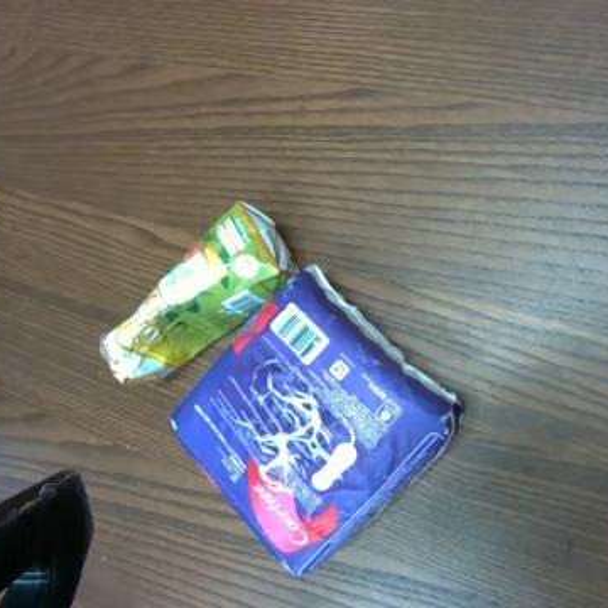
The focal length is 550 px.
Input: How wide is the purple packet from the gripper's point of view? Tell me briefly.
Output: That'd be about 0.124 m.
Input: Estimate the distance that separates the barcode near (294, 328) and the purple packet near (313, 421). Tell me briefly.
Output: I get 0.051 m.
